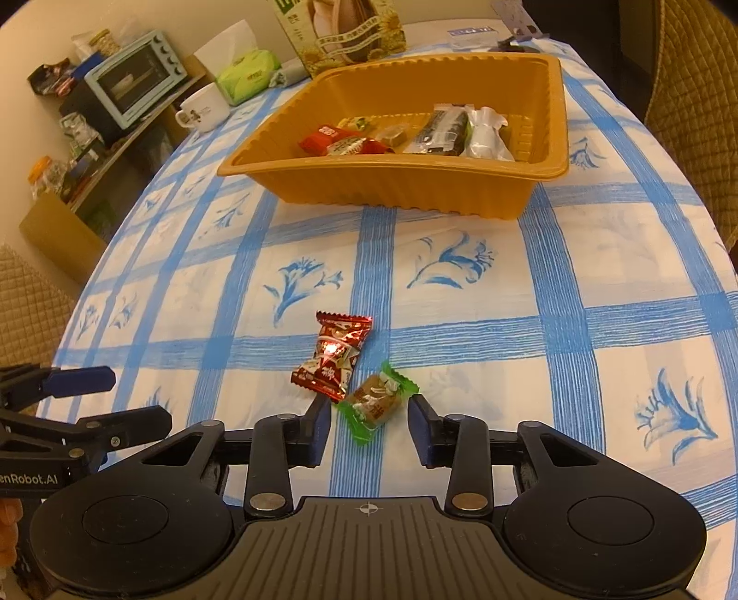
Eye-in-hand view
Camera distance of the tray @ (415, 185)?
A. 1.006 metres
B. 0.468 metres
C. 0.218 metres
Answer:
C. 0.218 metres
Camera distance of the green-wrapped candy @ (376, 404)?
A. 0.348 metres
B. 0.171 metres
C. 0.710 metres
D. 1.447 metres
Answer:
B. 0.171 metres
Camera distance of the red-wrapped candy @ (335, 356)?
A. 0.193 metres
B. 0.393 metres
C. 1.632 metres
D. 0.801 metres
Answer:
A. 0.193 metres
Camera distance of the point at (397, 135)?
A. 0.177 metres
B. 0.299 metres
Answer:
B. 0.299 metres
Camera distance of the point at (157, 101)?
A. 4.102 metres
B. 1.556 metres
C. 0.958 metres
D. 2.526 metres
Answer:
C. 0.958 metres
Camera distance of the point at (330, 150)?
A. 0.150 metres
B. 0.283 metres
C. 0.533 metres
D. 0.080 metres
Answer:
B. 0.283 metres
